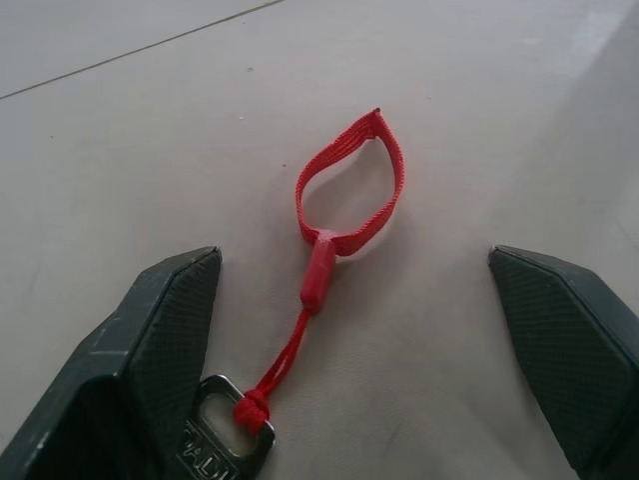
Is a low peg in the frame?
no
The surface at 222,171 vs the surface at 181,384, which is nearer the lens?
The surface at 181,384, it seems.
From where this photo was taken, how far away is the red keychain near 349,191? Don't guess: give "null" if it isn't shown.
The red keychain near 349,191 sits about 0.114 meters away.
